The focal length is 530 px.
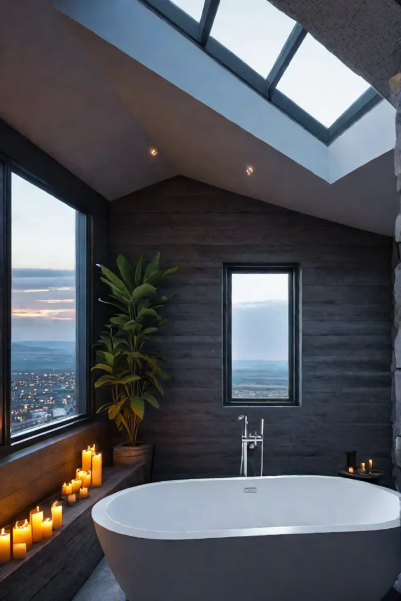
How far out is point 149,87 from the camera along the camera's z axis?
2.98m

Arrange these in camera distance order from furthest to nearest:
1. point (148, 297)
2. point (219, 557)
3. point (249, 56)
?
point (148, 297) > point (249, 56) > point (219, 557)

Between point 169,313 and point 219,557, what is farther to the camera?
point 169,313

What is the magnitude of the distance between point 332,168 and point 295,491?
6.78ft

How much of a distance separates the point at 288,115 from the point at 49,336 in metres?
2.07

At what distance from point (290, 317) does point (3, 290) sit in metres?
2.52

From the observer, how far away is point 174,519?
316 centimetres

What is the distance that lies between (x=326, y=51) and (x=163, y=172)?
1.76 meters

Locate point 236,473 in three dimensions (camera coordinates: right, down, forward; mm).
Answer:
(298, 1413, 4312)

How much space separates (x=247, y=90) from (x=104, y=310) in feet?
6.76

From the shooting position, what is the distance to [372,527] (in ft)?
8.23

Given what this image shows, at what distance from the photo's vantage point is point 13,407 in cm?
292

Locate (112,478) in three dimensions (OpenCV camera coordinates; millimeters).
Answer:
(-601, 1215, 3598)

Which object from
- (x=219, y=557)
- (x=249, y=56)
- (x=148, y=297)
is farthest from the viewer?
(x=148, y=297)

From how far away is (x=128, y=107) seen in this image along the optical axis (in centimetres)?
327

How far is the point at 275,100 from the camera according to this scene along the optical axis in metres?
3.24

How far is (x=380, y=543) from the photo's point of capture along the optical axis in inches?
99.0

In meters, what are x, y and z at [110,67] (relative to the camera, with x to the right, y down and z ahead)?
(-0.48, -1.25, 2.83)

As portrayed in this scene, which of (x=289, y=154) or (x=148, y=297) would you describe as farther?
(x=148, y=297)

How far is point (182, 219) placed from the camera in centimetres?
442

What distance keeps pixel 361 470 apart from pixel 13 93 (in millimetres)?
3275

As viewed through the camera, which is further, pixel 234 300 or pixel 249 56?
pixel 234 300

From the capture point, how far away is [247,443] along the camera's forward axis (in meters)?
3.94
